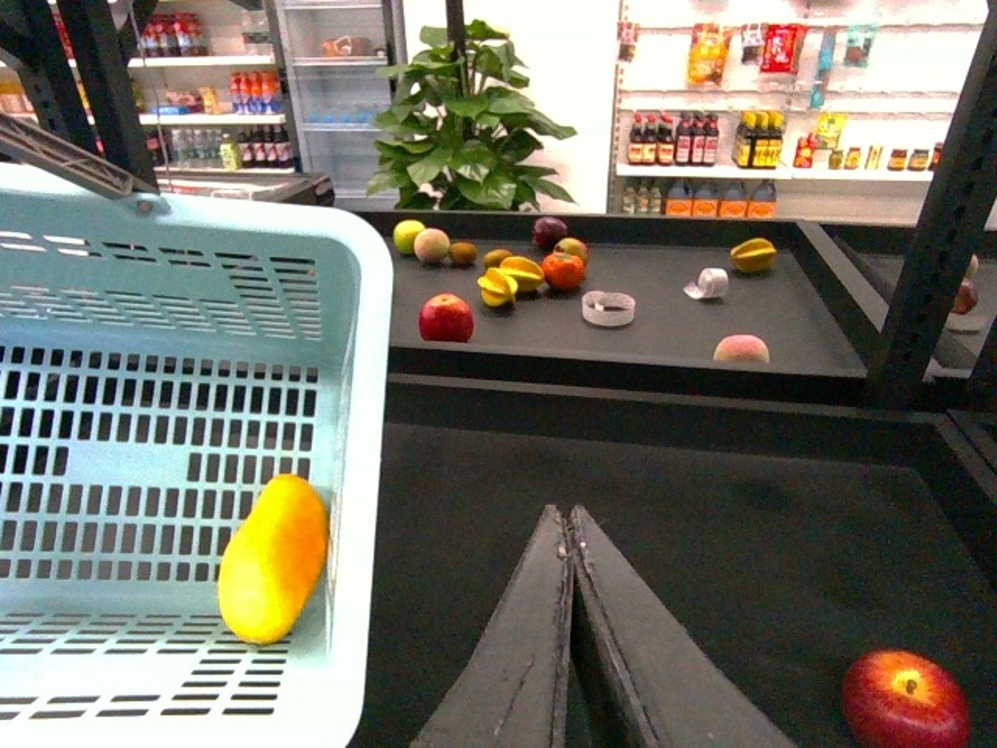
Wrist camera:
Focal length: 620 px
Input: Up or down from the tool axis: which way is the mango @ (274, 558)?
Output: down
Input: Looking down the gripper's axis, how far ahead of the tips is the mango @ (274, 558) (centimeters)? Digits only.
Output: 21.0
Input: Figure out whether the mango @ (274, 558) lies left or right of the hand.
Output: left
